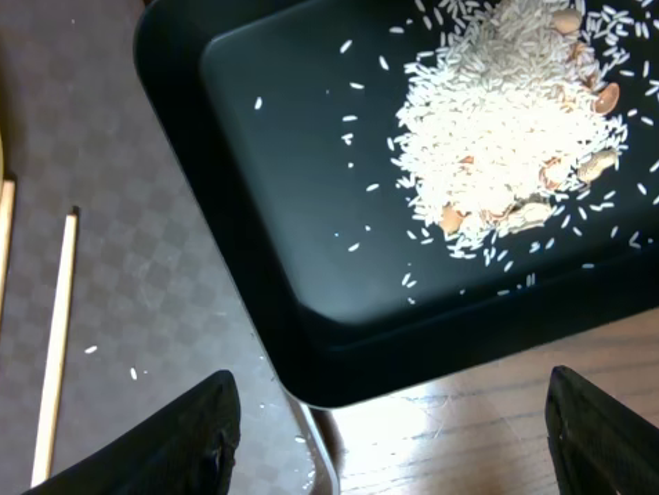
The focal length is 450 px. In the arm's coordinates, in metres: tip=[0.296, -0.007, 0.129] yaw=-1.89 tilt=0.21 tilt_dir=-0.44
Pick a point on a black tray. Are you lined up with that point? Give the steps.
Black tray: pixel (355, 343)
Going straight down, the gripper lands at: (378, 254)
Gap right in the picture: about -0.012 m
Gap up in the picture: about -0.051 m
Picture right, in the arm's axes = (cos(yaw), sin(yaw)) = (cos(-1.89), sin(-1.89)) = (-0.314, -0.949)
Picture up, in the arm's axes = (-sin(yaw), cos(yaw)) = (0.949, -0.314)
Move = gap right * picture right + gap up * picture up = -0.012 * (-0.314, -0.949) + (-0.051) * (0.949, -0.314) = (-0.045, 0.027) m
Goal = tip + move = (0.296, -0.007) + (-0.045, 0.027) = (0.251, 0.020) m
Length of the move = sqrt((-0.045)^2 + 0.027^2) = 0.052 m
Lined up (within 0.02 m)? 0.052 >= 0.02, so no
